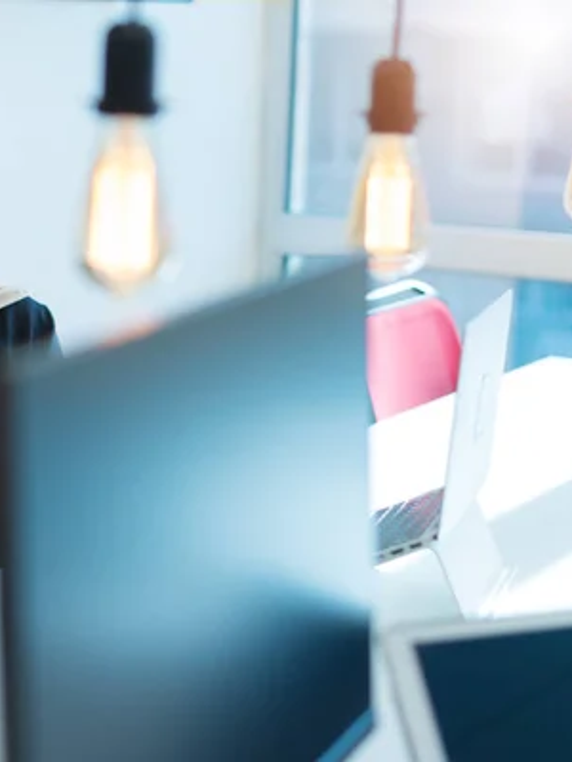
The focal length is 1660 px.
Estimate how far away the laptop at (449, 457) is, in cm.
191.2
